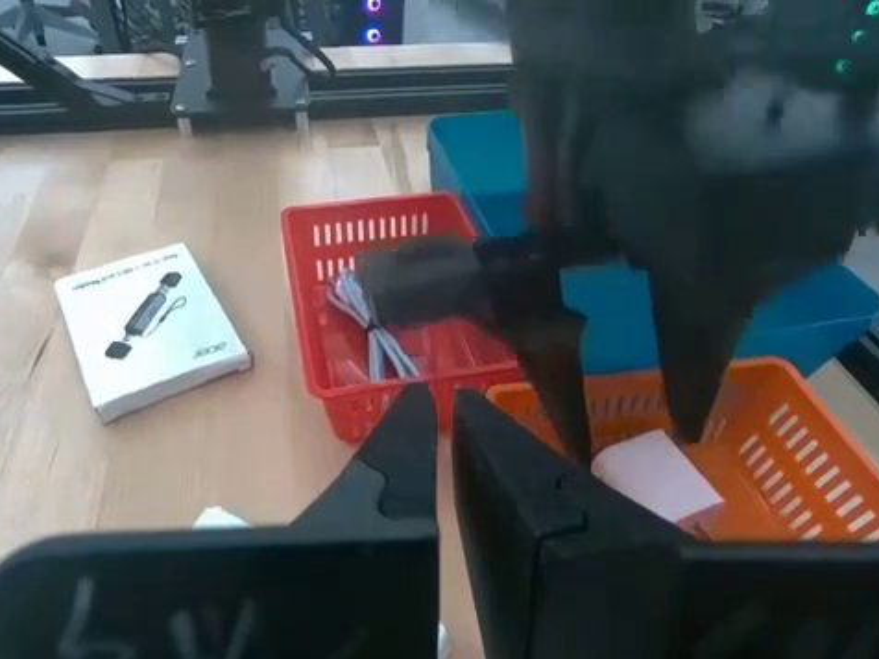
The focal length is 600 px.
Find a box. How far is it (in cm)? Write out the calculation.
Position in the image: (154, 338)
Endpoints: (75, 354), (216, 299)
Size in the image = √((216 − 75)² + (354 − 299)²) = 151 px
Actual size ≈ 8.5 cm
Distance from the camera = focal length × actual size / size in the image = 600 × 8.5 / 151 = 33.8 cm
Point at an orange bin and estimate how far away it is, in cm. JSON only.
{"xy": [794, 477], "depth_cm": 27.5}
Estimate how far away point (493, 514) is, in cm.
7.5
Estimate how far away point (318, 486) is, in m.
0.302
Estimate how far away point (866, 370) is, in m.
0.352
